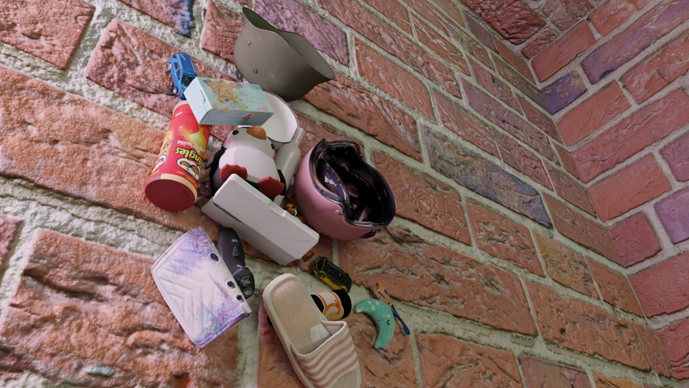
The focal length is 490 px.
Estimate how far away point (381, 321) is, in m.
1.044
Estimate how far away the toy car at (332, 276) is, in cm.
104.0
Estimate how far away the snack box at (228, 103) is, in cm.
97.9
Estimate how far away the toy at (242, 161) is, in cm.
97.4
